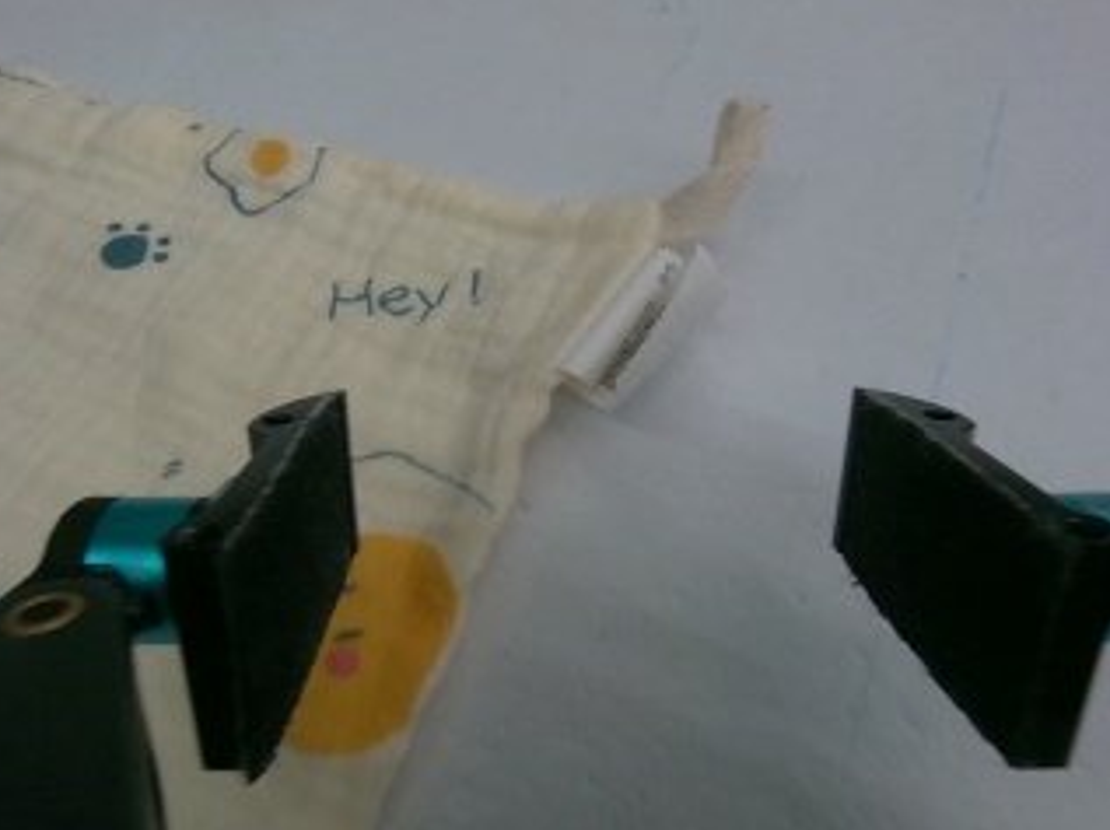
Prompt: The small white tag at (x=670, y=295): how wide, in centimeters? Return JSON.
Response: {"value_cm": 1.4}

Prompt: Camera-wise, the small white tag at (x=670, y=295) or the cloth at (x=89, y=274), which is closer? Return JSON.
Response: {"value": "small white tag"}

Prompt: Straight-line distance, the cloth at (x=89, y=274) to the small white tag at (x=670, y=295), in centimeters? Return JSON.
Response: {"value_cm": 12.6}

